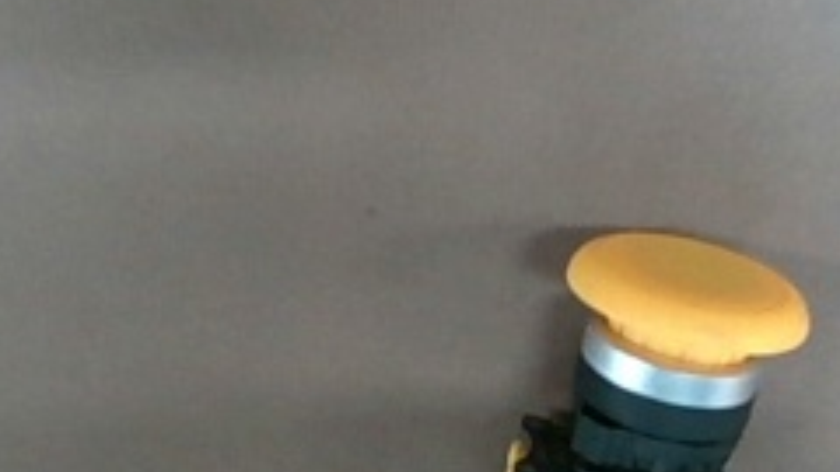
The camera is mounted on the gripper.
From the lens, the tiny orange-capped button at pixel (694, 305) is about 20.9 cm away.
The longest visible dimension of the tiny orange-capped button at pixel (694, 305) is 3.9 cm.
